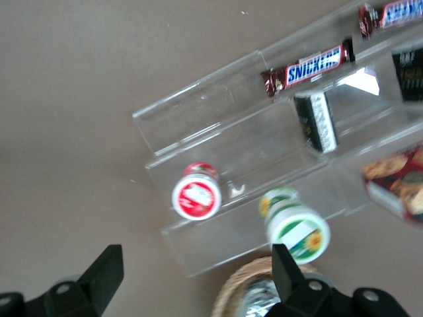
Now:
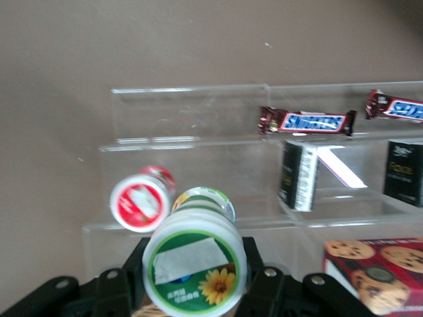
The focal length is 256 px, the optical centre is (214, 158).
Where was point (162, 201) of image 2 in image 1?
[211, 189]
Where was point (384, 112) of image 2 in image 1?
[380, 23]
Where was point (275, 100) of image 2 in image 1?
[271, 60]
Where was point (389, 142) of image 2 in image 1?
[392, 55]
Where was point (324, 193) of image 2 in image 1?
[347, 124]
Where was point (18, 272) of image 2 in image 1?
[128, 283]
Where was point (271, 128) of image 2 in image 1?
[277, 87]
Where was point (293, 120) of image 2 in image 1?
[294, 72]
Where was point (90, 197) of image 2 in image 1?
[153, 208]
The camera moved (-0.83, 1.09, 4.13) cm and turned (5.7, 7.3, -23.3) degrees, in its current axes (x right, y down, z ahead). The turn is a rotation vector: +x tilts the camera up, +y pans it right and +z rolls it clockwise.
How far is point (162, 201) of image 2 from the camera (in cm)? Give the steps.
Same point in image 1: (211, 189)
Lens distortion: small
Corrected for the turn = (211, 189) rotated by (-5.7, -7.3, 23.3) degrees = (161, 205)
Disparity in y = 205 − 201 = 4 px, too small to triangulate
Depth by eye ≈ 24.7 cm
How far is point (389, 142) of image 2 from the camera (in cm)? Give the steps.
Same point in image 1: (392, 55)
Lens distortion: small
Corrected for the turn = (392, 55) rotated by (-5.7, -7.3, 23.3) degrees = (363, 154)
Disparity in x = 363 − 389 = -26 px
Pixels from centre = 363 − 214 = 149 px
Depth = (focal length × move right − pixels from centre × move ahead) / disparity = (256 × (-0.83) − 149 × 4.13) / (-26) = (-212.48 − 615.37) / (-26) = -827.85 / (-26) = 31.8 cm
